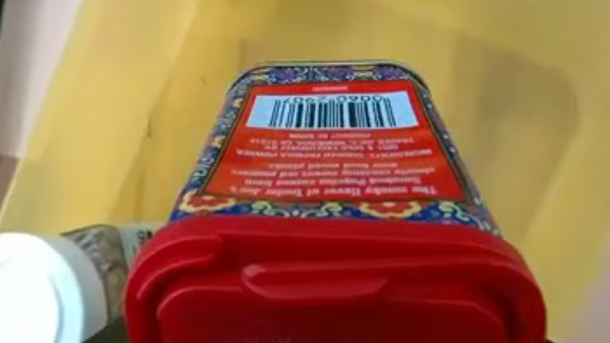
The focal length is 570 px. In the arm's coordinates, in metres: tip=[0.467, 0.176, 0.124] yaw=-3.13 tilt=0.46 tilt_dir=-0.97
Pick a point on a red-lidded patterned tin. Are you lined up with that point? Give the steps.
Red-lidded patterned tin: pixel (330, 241)
Spot straight below the gripper: (295, 309)
Offset right in the picture ≈ 0.012 m
Offset up in the picture ≈ 0.015 m
Picture right, in the arm's axes = (cos(yaw), sin(yaw)) = (cos(-3.13), sin(-3.13)) = (-1.000, -0.012)
Picture up, in the arm's axes = (-sin(yaw), cos(yaw)) = (0.012, -1.000)
Move = offset right × picture right + offset up × picture up = 0.012 × (-1.000, -0.012) + 0.015 × (0.012, -1.000) = (-0.012, -0.015) m
Goal = tip + move = (0.467, 0.176) + (-0.012, -0.015) = (0.455, 0.161) m
Length of the move = √((-0.012)² + (-0.015)²) = 0.019 m
Lined up (within 0.02 m)? 0.019 < 0.02, so yes
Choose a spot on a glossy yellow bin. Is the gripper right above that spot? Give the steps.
Glossy yellow bin: pixel (588, 84)
Spot straight below the gripper: (295, 309)
Offset right in the picture ≈ 0.090 m
Offset up in the picture ≈ 0.072 m
Picture right, in the arm's axes = (cos(yaw), sin(yaw)) = (cos(-3.13), sin(-3.13)) = (-1.000, -0.012)
Picture up, in the arm's axes = (-sin(yaw), cos(yaw)) = (0.012, -1.000)
Move = offset right × picture right + offset up × picture up = 0.090 × (-1.000, -0.012) + 0.072 × (0.012, -1.000) = (-0.089, -0.073) m
Goal = tip + move = (0.467, 0.176) + (-0.089, -0.073) = (0.378, 0.103) m
Length of the move = √((-0.089)² + (-0.073)²) = 0.115 m
Lined up (within 0.02 m)? 0.115 ≥ 0.02, so no
